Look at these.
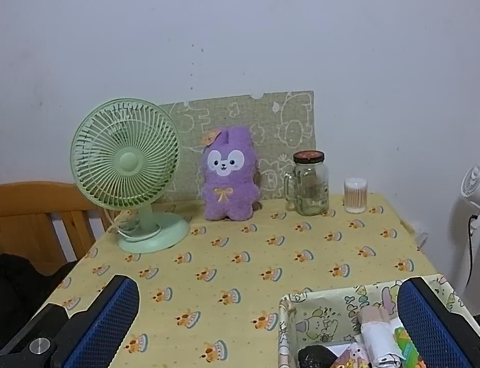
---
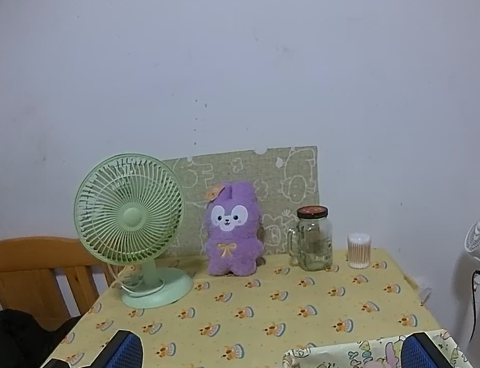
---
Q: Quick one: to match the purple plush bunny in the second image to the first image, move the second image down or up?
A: Up.
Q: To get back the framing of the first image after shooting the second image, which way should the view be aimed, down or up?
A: Down.
